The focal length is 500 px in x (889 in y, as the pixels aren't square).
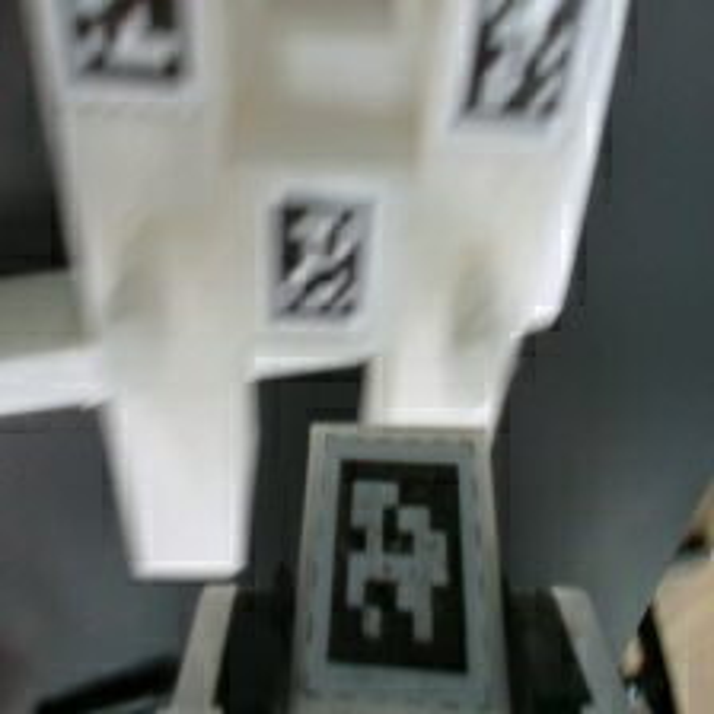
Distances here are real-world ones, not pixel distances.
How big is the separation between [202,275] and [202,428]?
0.034 m

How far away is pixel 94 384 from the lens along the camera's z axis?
23.8 centimetres

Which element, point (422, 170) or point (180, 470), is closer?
point (422, 170)

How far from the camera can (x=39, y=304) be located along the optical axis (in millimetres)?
237

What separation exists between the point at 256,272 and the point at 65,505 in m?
0.279

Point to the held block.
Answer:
[396, 549]

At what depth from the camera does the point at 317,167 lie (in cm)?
10.5

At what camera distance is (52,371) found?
0.231 meters

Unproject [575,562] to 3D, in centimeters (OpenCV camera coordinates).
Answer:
(16.9, 9.4, 40.1)

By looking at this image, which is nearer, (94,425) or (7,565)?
(94,425)

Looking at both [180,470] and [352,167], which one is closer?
[352,167]

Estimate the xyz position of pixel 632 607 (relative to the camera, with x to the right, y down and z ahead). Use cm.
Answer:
(23.8, 12.6, 44.4)

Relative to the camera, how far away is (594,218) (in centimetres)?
24.5

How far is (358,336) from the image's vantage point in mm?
125

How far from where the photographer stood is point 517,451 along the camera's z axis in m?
0.328

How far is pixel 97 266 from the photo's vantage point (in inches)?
4.37

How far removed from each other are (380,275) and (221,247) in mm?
36
